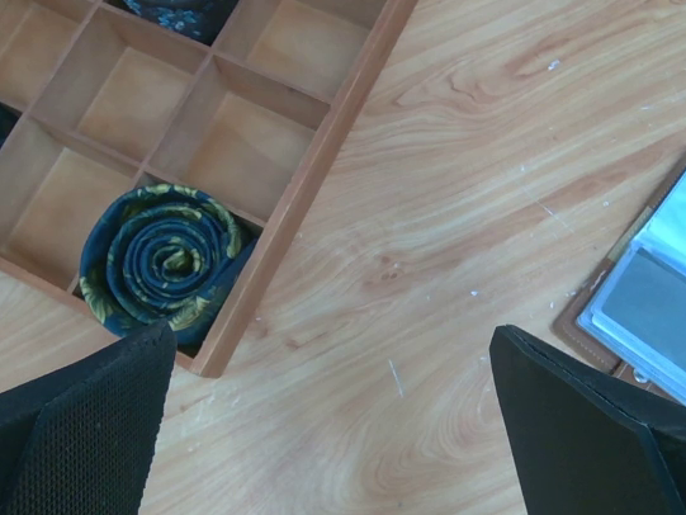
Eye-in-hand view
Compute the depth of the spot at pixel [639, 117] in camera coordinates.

The camera is 14.4 in from the spot at pixel [639, 117].

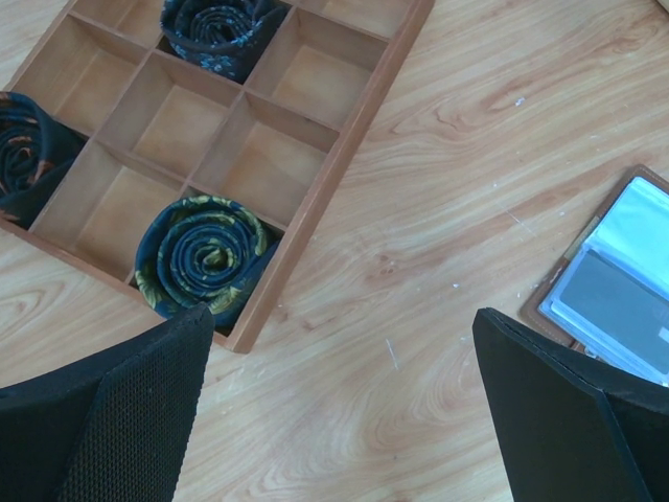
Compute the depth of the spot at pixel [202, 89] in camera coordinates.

The camera is 14.8 in from the spot at pixel [202, 89].

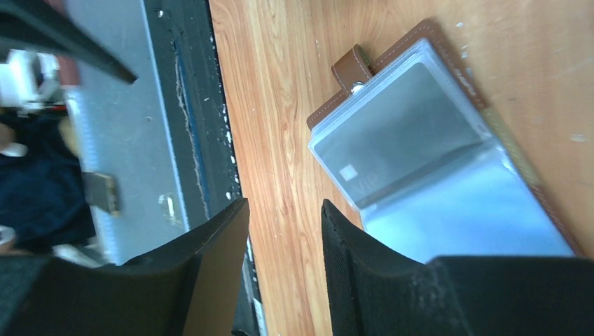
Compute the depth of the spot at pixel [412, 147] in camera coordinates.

The camera is 6.7 in from the spot at pixel [412, 147].

